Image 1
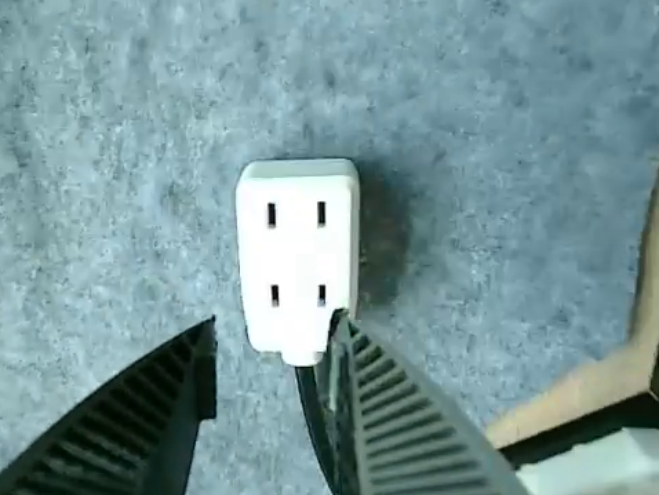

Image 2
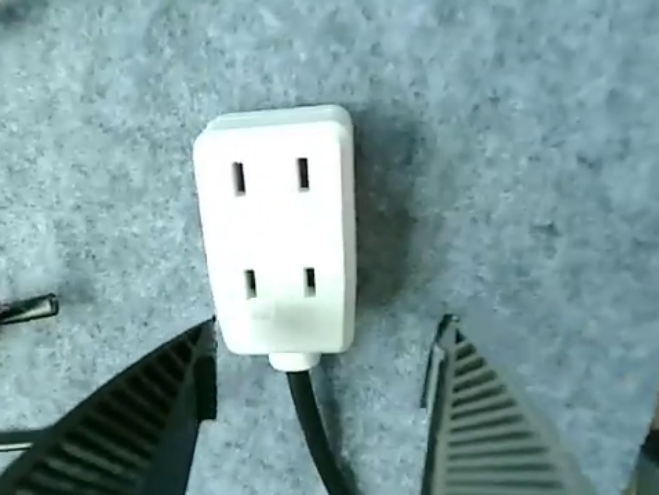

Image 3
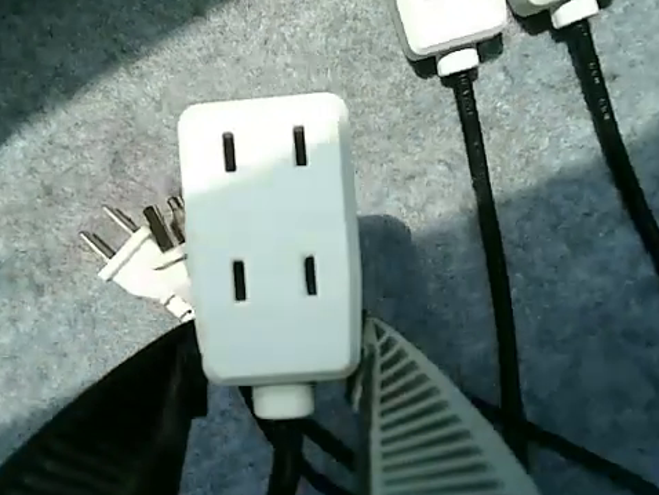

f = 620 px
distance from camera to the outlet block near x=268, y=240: 11.4 cm
